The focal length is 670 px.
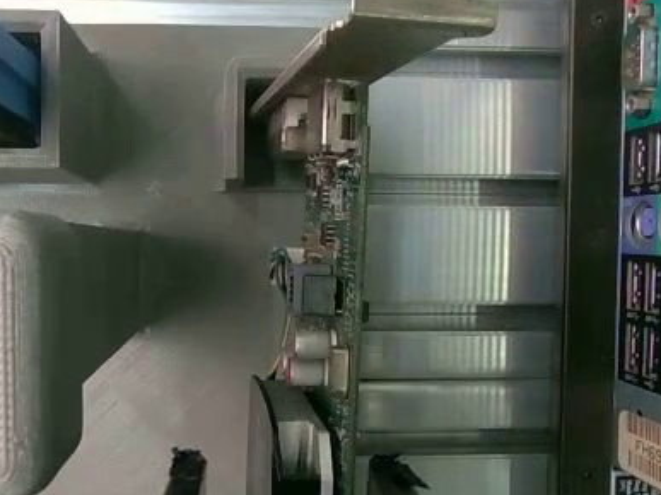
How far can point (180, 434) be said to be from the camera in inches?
7.85

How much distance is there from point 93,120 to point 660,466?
17.9 cm

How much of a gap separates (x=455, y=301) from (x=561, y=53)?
81 mm

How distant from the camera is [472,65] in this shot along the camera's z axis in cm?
21.6

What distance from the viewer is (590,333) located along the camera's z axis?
0.671 feet

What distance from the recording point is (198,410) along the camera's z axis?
20.0 cm

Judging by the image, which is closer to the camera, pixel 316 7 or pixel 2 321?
pixel 2 321

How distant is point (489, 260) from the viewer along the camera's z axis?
217mm

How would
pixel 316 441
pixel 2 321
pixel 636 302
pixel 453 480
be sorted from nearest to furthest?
pixel 2 321 → pixel 316 441 → pixel 636 302 → pixel 453 480

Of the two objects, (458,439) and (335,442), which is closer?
(335,442)

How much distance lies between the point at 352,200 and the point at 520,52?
11.5cm

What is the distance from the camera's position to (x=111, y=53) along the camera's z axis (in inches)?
7.69

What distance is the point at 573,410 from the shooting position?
0.205 m

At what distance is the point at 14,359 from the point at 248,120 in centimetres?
11.5

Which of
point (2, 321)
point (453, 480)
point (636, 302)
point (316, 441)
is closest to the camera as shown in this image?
point (2, 321)

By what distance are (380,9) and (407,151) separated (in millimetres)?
130

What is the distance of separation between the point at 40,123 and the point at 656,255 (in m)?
0.163

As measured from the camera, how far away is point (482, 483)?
0.714 feet

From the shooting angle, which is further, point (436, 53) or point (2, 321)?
point (436, 53)

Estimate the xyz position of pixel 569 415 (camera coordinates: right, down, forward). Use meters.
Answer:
(0.070, 0.050, 0.205)

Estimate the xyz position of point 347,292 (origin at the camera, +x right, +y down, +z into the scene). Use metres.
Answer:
(0.003, 0.009, 0.131)

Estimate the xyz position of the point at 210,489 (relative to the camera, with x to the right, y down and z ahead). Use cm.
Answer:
(-3.7, 7.4, 20.1)

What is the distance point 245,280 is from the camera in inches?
7.94
